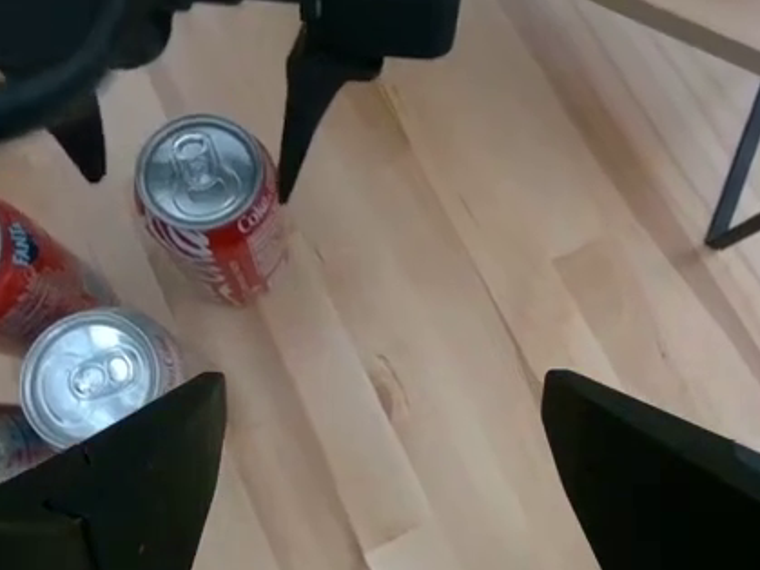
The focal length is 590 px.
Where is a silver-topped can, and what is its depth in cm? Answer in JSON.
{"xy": [106, 362], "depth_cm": 23.2}
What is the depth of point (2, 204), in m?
0.260
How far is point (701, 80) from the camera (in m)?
0.415
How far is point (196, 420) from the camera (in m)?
0.088
